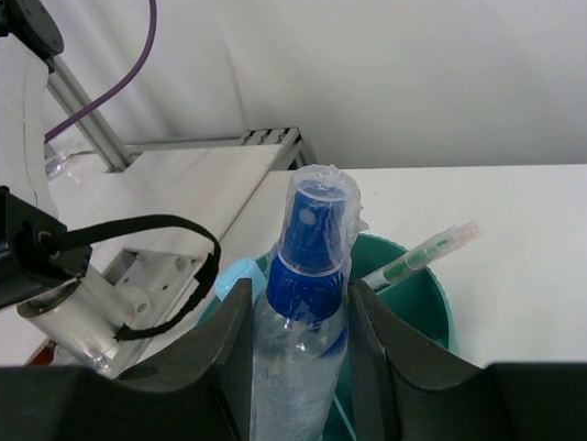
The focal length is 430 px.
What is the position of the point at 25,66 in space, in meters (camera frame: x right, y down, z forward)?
(-0.250, -0.144, 0.414)

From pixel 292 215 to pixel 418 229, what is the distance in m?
0.286

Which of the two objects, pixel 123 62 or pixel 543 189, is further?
pixel 123 62

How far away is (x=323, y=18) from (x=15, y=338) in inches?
19.25

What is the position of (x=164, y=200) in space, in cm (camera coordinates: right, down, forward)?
(-17.0, -2.6, 57.7)

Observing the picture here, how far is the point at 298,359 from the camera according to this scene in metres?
0.132

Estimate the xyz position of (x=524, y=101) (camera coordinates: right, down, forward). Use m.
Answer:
(0.248, -0.127, 0.453)

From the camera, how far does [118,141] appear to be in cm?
69.4

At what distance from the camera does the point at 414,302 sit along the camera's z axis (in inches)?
9.22

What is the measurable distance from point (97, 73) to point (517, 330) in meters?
0.716

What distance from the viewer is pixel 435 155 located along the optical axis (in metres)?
0.547

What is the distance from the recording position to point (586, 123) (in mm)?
438

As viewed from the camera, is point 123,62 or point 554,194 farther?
point 123,62

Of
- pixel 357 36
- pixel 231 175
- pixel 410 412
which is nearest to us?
pixel 410 412

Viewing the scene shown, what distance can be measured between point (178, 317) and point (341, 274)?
29.5 cm

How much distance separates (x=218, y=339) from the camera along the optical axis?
3.74 inches

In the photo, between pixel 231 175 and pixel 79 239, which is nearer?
pixel 79 239

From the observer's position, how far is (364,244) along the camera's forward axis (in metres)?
0.264

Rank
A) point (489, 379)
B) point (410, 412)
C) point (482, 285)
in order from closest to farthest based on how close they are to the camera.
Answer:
1. point (489, 379)
2. point (410, 412)
3. point (482, 285)

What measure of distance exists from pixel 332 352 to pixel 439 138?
45.1 centimetres

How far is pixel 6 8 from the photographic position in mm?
410

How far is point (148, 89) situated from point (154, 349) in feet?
1.515

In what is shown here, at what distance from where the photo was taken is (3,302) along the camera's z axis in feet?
1.048
